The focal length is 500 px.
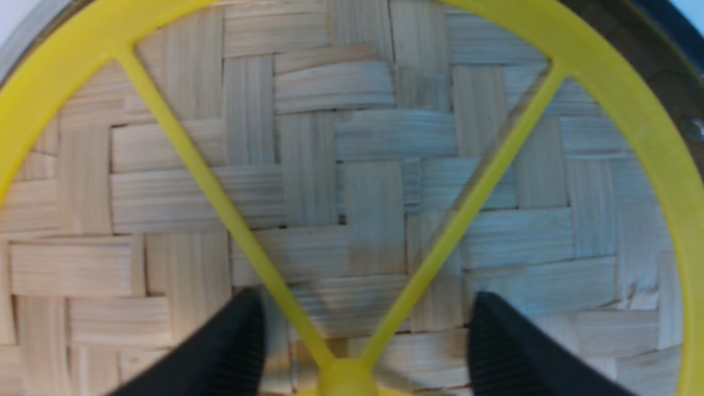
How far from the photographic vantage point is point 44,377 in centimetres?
11.6

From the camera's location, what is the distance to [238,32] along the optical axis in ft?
0.381

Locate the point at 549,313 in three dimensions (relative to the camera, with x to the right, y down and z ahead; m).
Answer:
(0.046, 0.025, 0.116)

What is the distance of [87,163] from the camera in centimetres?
12.1

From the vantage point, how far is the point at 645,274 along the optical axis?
12.0 centimetres

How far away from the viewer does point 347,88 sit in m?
0.114

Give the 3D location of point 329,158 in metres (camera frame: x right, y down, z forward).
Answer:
(-0.006, -0.010, 0.114)

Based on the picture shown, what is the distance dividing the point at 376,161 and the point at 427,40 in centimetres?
3.1

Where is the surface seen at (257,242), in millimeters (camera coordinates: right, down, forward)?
(-22, 9, 114)

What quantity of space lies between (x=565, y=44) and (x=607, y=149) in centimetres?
2.8

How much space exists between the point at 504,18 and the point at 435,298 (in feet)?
0.228

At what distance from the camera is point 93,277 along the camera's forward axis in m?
0.119

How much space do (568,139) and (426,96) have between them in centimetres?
3.7

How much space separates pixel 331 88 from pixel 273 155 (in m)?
0.020

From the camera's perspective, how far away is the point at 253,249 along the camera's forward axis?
11.4 centimetres

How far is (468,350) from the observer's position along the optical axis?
0.114 meters

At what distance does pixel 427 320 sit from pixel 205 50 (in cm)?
8.2

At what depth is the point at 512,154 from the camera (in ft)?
0.388
